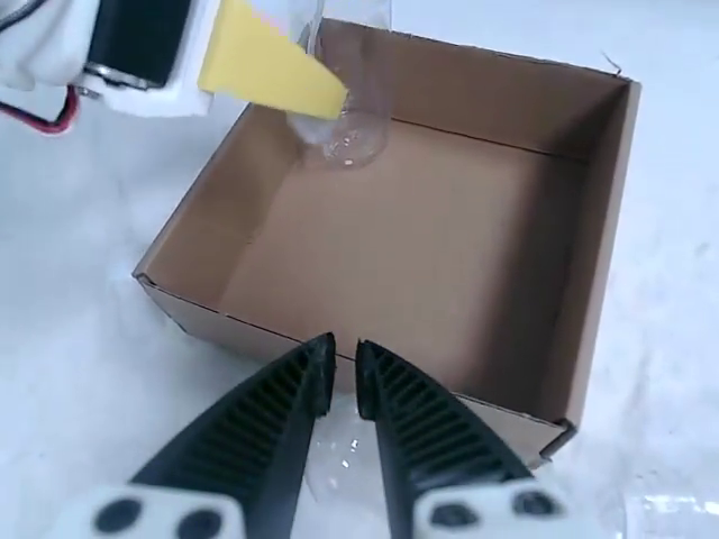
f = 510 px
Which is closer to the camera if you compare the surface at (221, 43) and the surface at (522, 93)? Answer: the surface at (221, 43)
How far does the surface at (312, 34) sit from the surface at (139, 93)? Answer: about 4 inches
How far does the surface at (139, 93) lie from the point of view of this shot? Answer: about 5 inches
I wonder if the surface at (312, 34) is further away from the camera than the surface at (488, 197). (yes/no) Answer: no
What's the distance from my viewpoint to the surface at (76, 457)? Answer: about 8 inches
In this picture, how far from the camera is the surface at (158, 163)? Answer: about 11 inches
